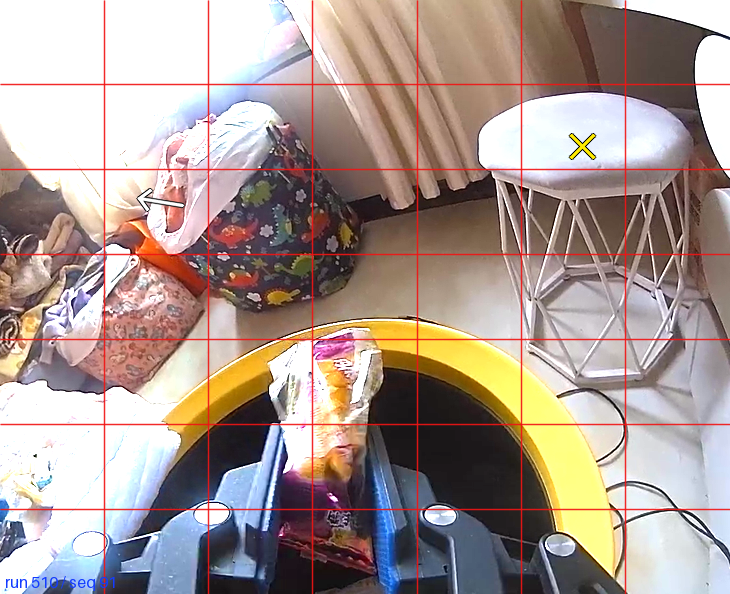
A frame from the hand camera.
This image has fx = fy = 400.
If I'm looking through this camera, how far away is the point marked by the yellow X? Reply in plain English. 17.7 inches or so.
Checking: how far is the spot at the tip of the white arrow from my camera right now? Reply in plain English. That's 60.2 inches.
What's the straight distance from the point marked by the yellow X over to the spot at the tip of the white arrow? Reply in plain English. 66.3 inches or so.
